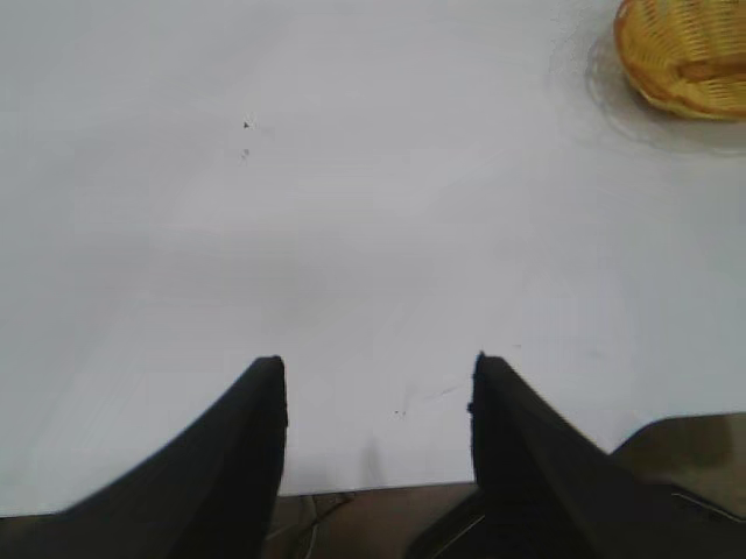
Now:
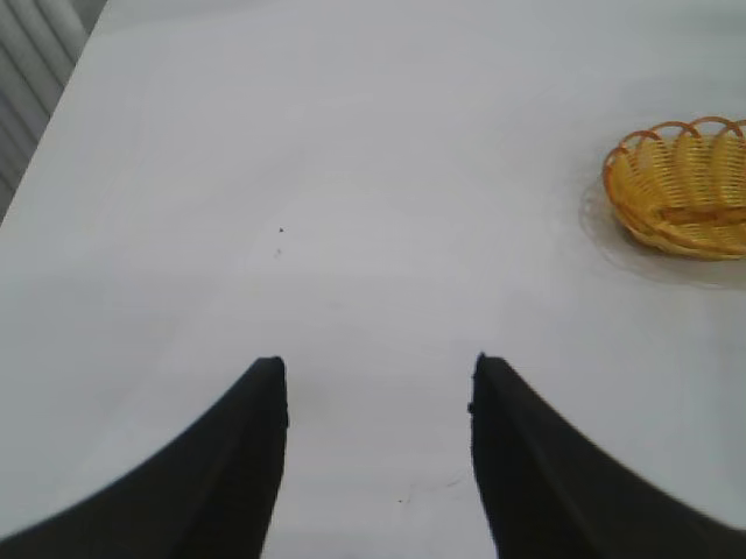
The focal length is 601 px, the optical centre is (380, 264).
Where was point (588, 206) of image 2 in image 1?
[595, 66]
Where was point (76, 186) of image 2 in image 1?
[8, 84]
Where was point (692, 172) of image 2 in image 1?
[718, 16]
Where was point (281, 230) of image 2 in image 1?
[249, 125]
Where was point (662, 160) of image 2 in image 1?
[683, 3]
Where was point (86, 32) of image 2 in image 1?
out of view
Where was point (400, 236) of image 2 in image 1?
[382, 119]
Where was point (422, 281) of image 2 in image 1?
[409, 171]
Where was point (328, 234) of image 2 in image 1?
[300, 123]
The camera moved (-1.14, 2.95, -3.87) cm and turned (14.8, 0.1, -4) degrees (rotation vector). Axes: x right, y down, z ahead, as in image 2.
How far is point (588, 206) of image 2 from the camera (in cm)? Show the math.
In image 1: (595, 66)
Lens distortion: small
With the camera's turn undone = (595, 66) rotated by (-14.8, -0.1, 4) degrees = (591, 242)
Shift in y = 242 - 206 = 36 px
Pixels from centre = 242 - 264 = -22 px
Depth = (focal length * move down - pixels from centre * move ahead) / shift = (601 * 2.95 - (-22) * (-3.87)) / 36 = (1772.95 - 85.14) / 36 = 1687.81 / 36 = 46.9 cm
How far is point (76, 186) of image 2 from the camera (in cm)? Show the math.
In image 1: (8, 84)
Lens distortion: small
With the camera's turn undone = (8, 84) rotated by (-14.8, -0.1, 4) degrees = (32, 220)
Shift in x = 32 - 76 = -44 px
Pixels from centre = 32 - 380 = -348 px
Depth = (focal length * move right - pixels from centre * move ahead) / shift = (601 * (-1.14) - (-348) * (-3.87)) / (-44) = (-685.14 - 1346.76) / (-44) = -2031.9 / (-44) = 46.2 cm
